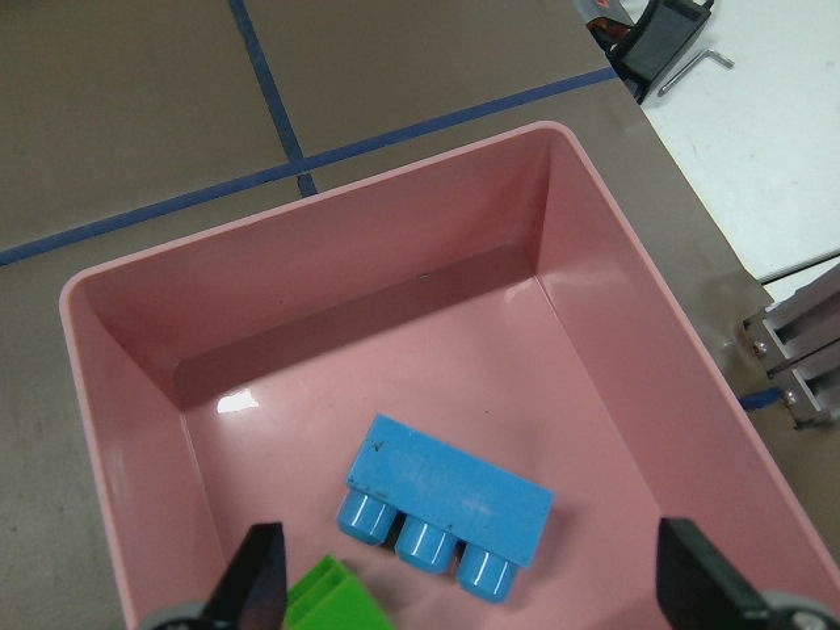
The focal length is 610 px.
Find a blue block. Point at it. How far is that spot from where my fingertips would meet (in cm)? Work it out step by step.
Where the fingertips would meet: pixel (467, 534), depth ≈ 16.0 cm
Blue block: pixel (453, 498), depth ≈ 29.2 cm
Forward = object depth − fingertip depth = 29.2 − 16.0 = 13.2 cm
Right of the fingertips ≈ 0.3 cm
Down from the fingertips ≈ 3.0 cm
Distance = √(forward² + right² + down²) = √(13.2² + 0.3² + 3.0²) = 13.5 cm
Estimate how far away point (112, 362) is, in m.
0.272
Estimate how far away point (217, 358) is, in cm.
35.0
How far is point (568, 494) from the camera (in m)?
0.327
